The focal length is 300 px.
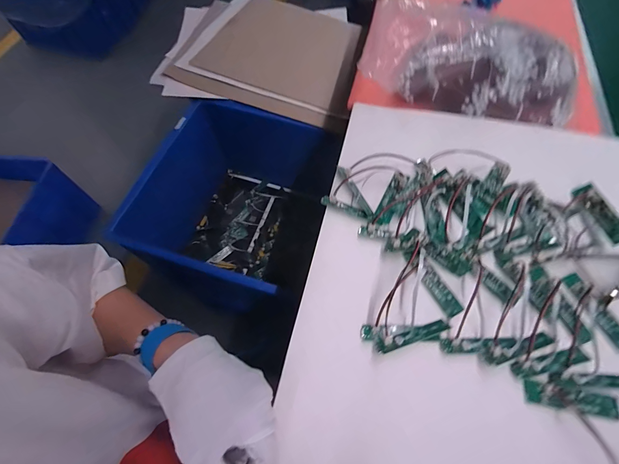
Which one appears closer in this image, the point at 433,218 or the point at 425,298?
the point at 425,298

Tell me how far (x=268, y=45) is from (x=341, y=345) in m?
0.951

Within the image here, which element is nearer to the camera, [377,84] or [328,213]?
[328,213]

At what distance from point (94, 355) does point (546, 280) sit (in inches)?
19.73

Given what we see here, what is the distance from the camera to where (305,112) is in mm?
724

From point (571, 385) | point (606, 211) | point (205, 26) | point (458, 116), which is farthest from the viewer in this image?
point (205, 26)

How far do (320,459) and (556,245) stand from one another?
1.183 feet

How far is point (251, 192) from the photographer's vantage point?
2.981 feet

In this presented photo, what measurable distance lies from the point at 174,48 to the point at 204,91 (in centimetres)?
21.8

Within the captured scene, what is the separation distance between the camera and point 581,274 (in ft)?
1.139

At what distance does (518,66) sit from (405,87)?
0.144 metres

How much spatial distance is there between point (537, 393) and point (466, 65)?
0.402 meters

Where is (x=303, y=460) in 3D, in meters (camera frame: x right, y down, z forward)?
(-0.006, 0.216, 0.279)

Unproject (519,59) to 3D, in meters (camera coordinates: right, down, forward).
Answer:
(0.283, -0.233, 0.398)

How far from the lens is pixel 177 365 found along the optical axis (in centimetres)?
24.0

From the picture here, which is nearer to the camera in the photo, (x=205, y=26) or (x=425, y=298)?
(x=425, y=298)

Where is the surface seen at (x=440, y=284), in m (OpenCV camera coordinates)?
(0.151, 0.061, 0.342)

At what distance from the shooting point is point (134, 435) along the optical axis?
260mm

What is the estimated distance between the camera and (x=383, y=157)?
1.314ft

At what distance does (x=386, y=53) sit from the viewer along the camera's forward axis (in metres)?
0.414

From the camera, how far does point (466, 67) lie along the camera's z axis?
1.328ft

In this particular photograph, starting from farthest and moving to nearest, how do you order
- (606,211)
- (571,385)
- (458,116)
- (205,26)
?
(205,26) → (458,116) → (606,211) → (571,385)

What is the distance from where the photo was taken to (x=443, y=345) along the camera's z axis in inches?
12.36
